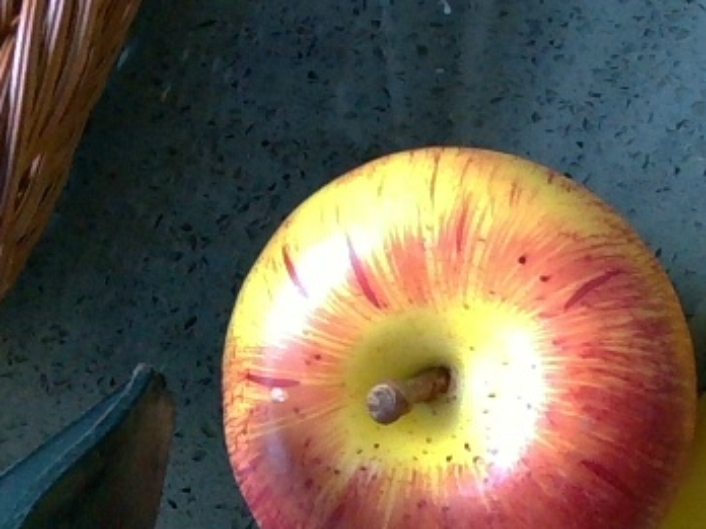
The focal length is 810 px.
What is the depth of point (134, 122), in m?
0.186
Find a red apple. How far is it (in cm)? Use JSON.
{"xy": [457, 369], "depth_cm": 11.3}
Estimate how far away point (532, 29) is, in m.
0.187
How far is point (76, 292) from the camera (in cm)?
17.9
